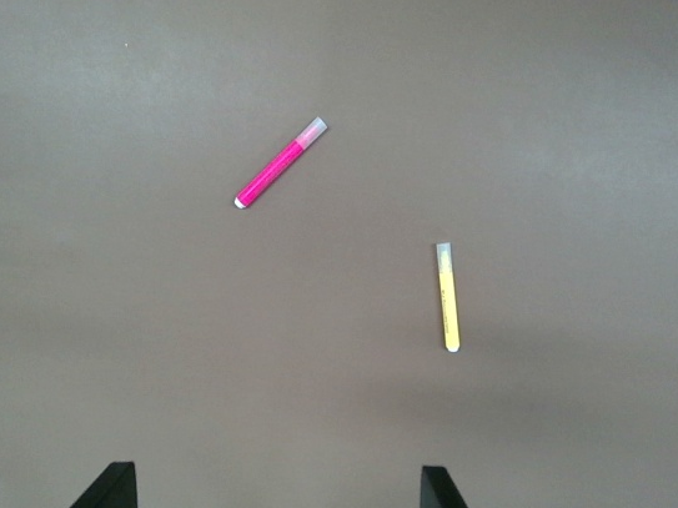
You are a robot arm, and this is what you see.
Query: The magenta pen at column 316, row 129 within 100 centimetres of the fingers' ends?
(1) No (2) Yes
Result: 2
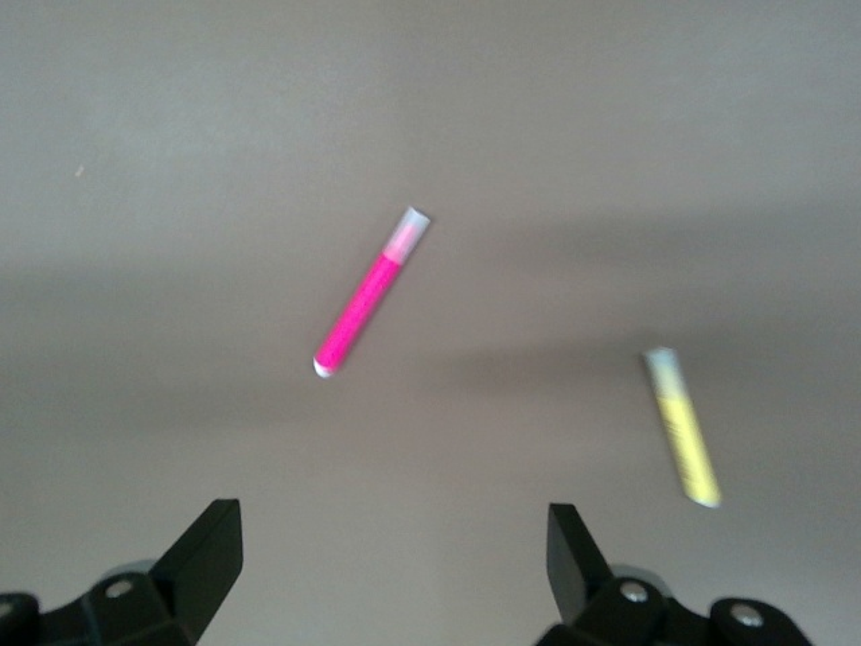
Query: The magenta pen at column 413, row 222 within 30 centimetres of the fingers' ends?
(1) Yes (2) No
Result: 1
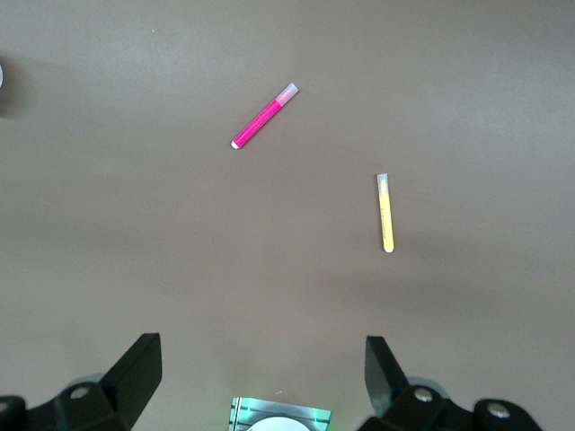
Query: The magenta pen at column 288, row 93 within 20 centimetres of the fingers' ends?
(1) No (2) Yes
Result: 1
